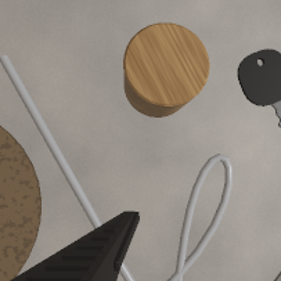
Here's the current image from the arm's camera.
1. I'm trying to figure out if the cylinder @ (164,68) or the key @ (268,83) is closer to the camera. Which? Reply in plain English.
Comparing the cylinder @ (164,68) and the key @ (268,83), the smaller distance from the camera belongs to the cylinder.
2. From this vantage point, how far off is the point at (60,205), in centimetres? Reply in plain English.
From the lens, the point at (60,205) is about 20.2 centimetres away.
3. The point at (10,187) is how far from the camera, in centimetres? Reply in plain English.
The point at (10,187) appears at a camera distance of 19.8 centimetres.
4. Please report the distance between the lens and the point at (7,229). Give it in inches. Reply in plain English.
The point at (7,229) is at a depth of 7.8 inches.
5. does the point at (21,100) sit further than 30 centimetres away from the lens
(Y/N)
N
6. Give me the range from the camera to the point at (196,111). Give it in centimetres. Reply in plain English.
Relative to the camera, the point at (196,111) sits at a depth of 20.5 centimetres.
